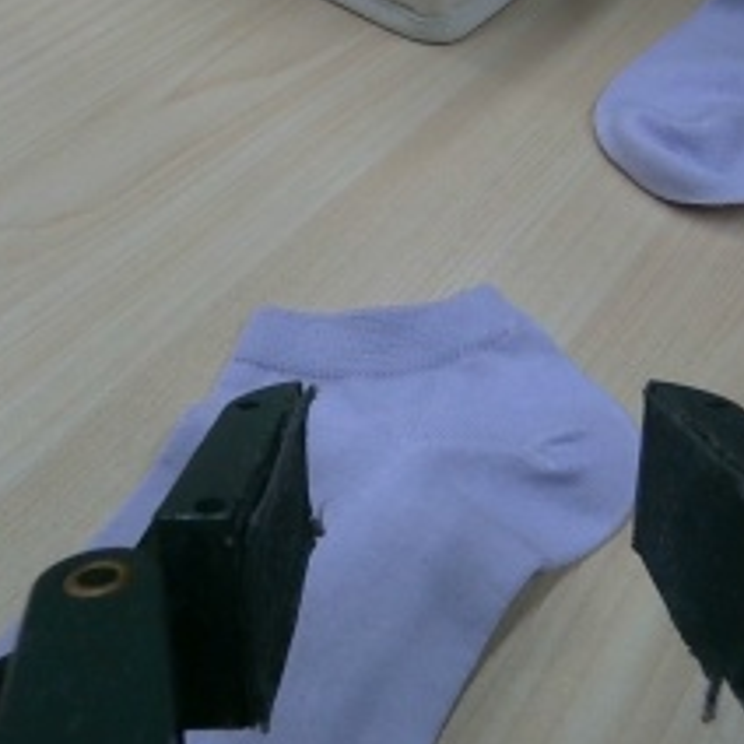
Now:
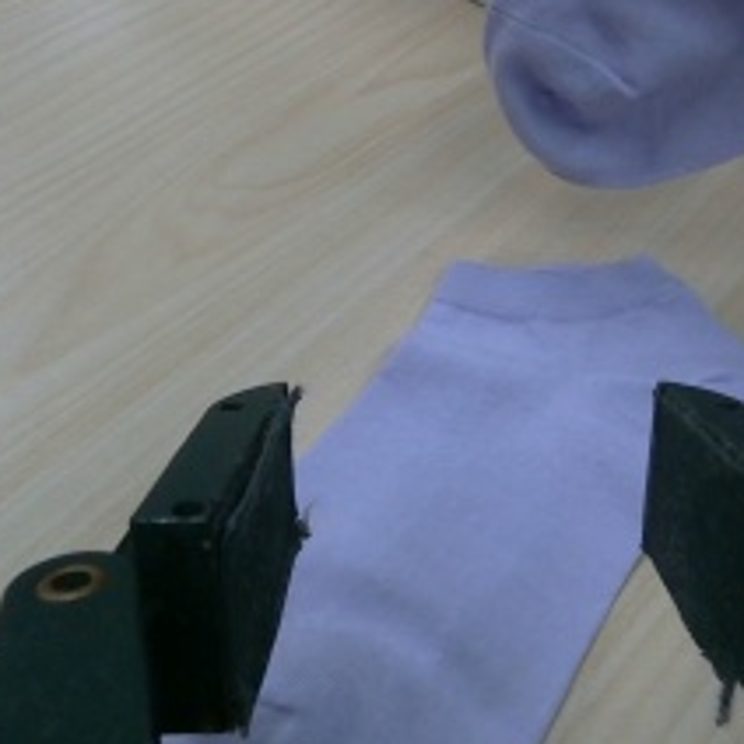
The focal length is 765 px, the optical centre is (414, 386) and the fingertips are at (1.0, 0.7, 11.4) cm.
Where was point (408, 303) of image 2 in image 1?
[205, 363]
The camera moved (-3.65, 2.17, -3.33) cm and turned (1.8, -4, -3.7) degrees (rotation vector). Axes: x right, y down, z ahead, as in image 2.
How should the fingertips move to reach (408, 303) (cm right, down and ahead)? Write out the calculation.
Same point in image 1: (205, 363)
Lens distortion: small
With the camera's turn undone = (205, 363) rotated by (-1.8, 4, 3.7) degrees = (263, 376)
Disparity in x = 263 - 408 = -145 px
Pixels from centre = 263 - 414 = -151 px
Depth = (focal length × move right - pixels from centre × move ahead) / disparity = (765 × (-3.65) - (-151) × (-3.33)) / (-145) = (-2792.25 - 502.83) / (-145) = -3295.08 / (-145) = 22.7 cm
Right of the camera = (x - centre x) × depth / focal length = (408 - 414) × 22.7 / 765 = -0.2 cm
Down from the camera = (y - centre y) × depth / focal length = (303 - 386) × 22.7 / 765 = -2.5 cm
Offset = (right, down, depth) - fingertips = (-0.2, -2.5, 22.7) - (1.0, 0.7, 11.4) = (-1.2, -3.2, 11.3) cm
Between the fingers? no
